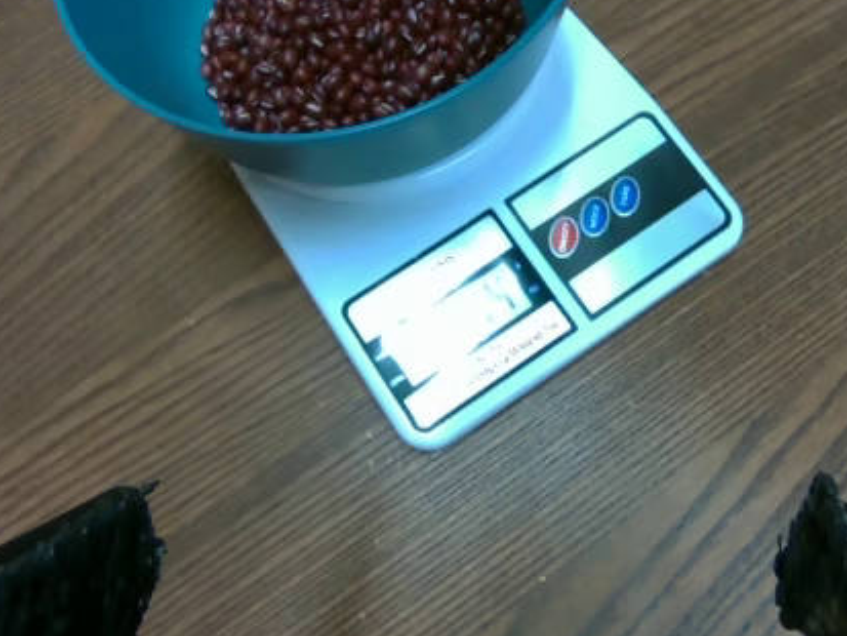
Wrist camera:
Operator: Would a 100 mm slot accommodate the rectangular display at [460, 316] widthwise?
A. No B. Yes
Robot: B
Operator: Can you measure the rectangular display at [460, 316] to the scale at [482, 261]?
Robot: 23 mm
